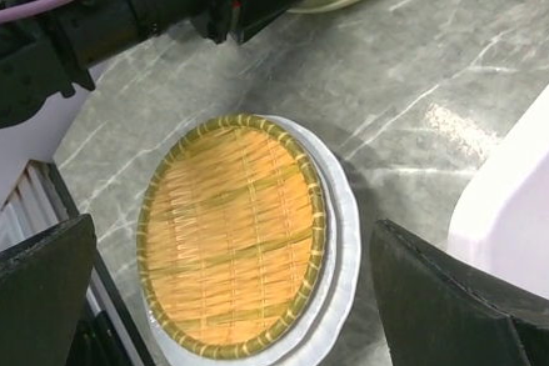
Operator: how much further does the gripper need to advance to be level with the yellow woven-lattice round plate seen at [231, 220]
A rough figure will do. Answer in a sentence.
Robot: In the gripper's forward direction, the gap from the tips to the yellow woven-lattice round plate seen at [231, 220] measures 0.13 metres.
